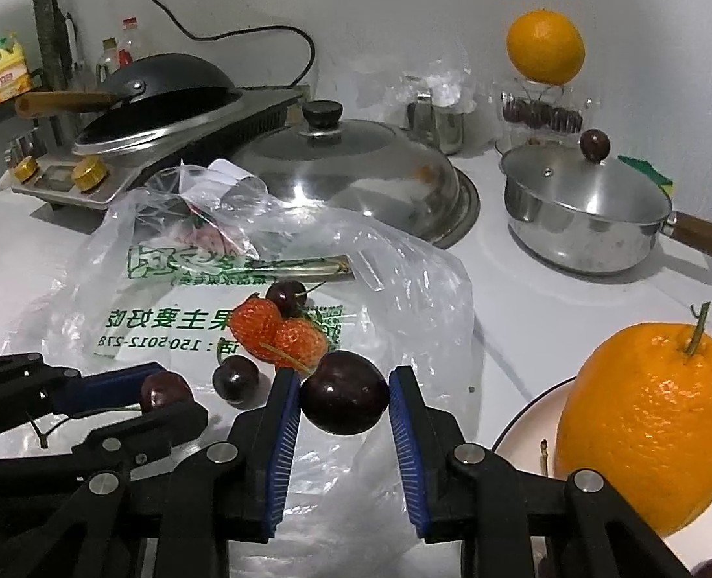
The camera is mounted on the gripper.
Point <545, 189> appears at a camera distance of 289 millimeters.
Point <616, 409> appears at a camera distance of 114 millimeters.
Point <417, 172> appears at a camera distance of 364 millimeters.
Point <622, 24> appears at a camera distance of 370 millimeters.
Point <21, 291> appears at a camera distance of 319 millimeters.
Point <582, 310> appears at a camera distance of 268 millimeters.
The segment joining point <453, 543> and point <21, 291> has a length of 451 millimeters.
